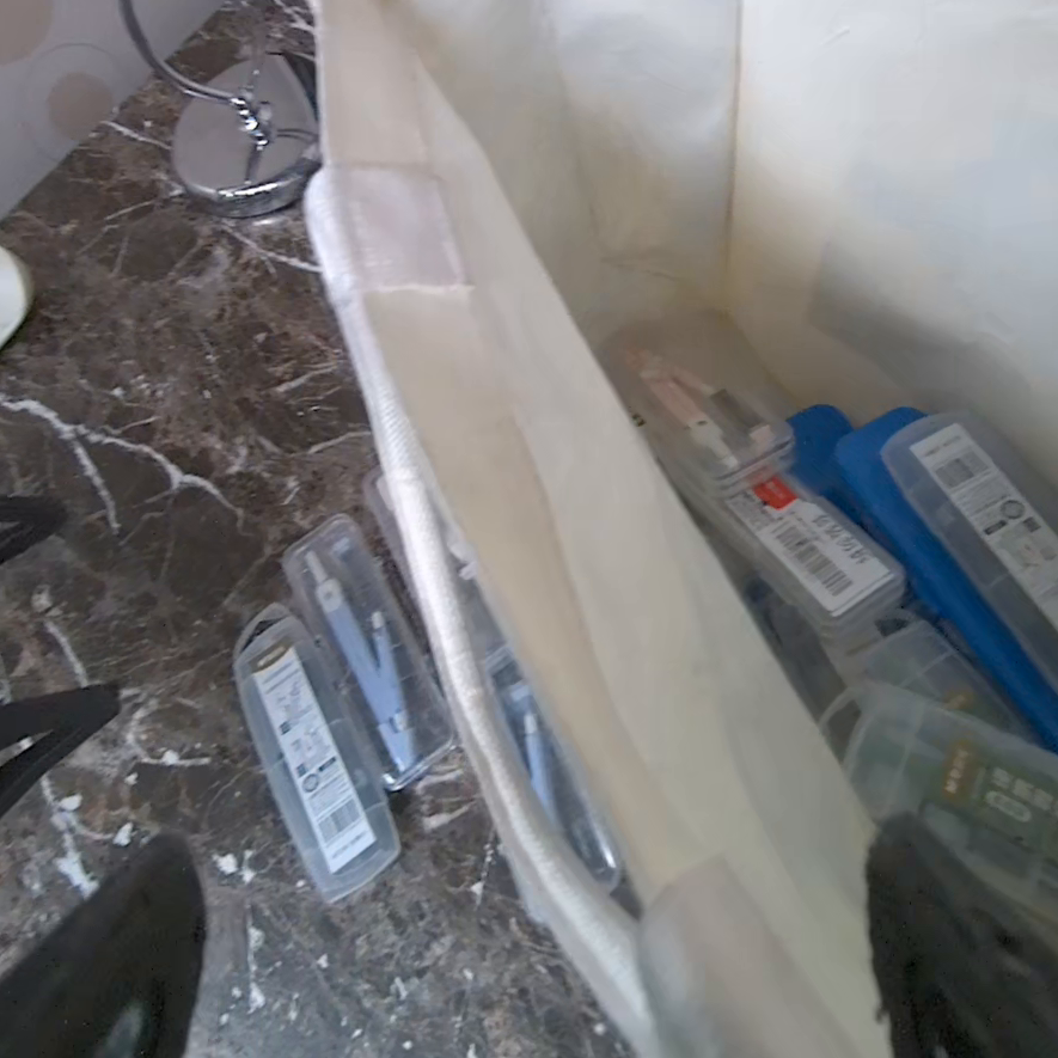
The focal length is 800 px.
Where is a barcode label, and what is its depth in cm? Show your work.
Position in the image: (282, 683)
Opposite edges: (271, 663), (354, 856)
Size in pixels = sqrt((354 - 271)^2 + (856 - 663)^2) = 210 px
Actual size: about 9.8 cm
Distance = focal length * actual size / size in pixels = 800 * 9.8 / 210 = 37.3 cm
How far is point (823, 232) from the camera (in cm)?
33.4
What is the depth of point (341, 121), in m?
0.208
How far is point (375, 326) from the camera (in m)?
0.181
